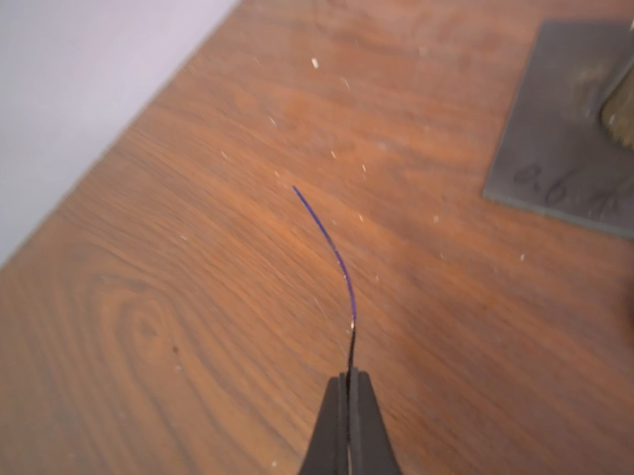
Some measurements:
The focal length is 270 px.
Judging by depth only, is the spot at (62, 328) nearer to the viewer than the spot at (505, 44)? no
Estimate the camera's range to the spot at (251, 139). Measure in inches. Answer in a sentence. The spot at (251, 139) sits about 9.1 in away.
Okay, the spot at (41, 270) versus the spot at (193, 309): which one's closer to the camera? Answer in a sentence. The spot at (193, 309) is nearer the lens.
Camera-to-spot at (168, 440) range in inches? Tell me briefly. Looks like 6.2 in.
Tell me how far it is between the spot at (193, 309) and the spot at (168, 440). Measure in inches. Answer in a sentence. It's about 2.7 in.
